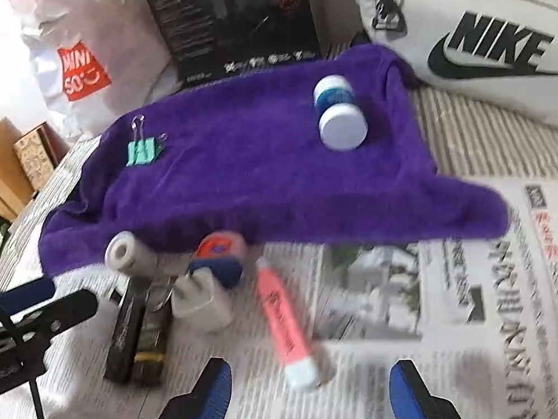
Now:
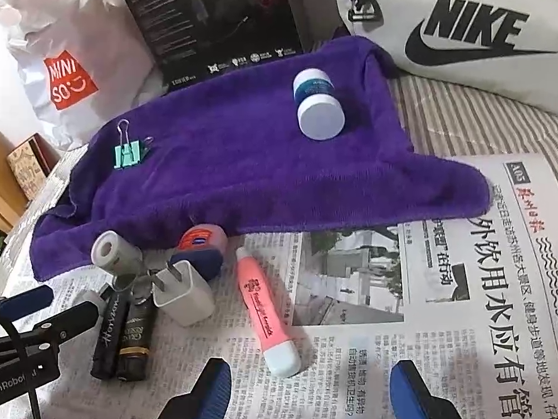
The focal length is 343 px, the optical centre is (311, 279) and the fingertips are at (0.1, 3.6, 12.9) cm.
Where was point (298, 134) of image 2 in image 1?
[318, 143]
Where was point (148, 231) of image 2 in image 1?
[162, 234]
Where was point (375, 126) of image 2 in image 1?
[398, 141]
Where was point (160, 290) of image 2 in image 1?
[179, 298]
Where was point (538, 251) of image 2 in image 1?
[552, 276]
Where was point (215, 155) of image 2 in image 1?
[232, 159]
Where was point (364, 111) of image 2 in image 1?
[385, 123]
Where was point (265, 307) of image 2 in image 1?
[285, 321]
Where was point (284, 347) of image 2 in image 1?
[305, 362]
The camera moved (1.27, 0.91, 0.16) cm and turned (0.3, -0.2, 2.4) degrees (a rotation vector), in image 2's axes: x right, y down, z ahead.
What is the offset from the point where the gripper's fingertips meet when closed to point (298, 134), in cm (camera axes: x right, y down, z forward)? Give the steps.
Match in image 1: (318, 143)
Lens distortion: small
Corrected for the turn = (318, 143) rotated by (-0.3, 0.2, -2.4) degrees = (314, 145)
Shift in x = 314 - 298 = 16 px
Pixels from centre = 314 - 311 = 3 px
Depth = (focal length × move right - pixels from centre × move ahead) / shift = (343 × 1.27 - 3 × 0.16) / 16 = (435.61 - 0.48) / 16 = 435.13 / 16 = 27.2 cm
Right of the camera ≈ -1.0 cm
Down from the camera ≈ -12.2 cm
From the fingertips = (right, down, depth) - fingertips = (-1.0, -12.2, 27.2) - (0.1, 3.6, 12.9) = (-1.1, -15.8, 14.3) cm
Between the fingers? no
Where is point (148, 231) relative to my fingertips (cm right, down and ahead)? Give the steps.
Match in image 1: (162, 234)
Lens distortion: too large to triangulate
Estimated depth ≈ 22.8 cm
Right of the camera ≈ -11.8 cm
Down from the camera ≈ -3.5 cm
From the fingertips = (right, down, depth) - fingertips = (-11.8, -3.5, 22.8) - (0.1, 3.6, 12.9) = (-11.9, -7.1, 9.9) cm
Between the fingers? no
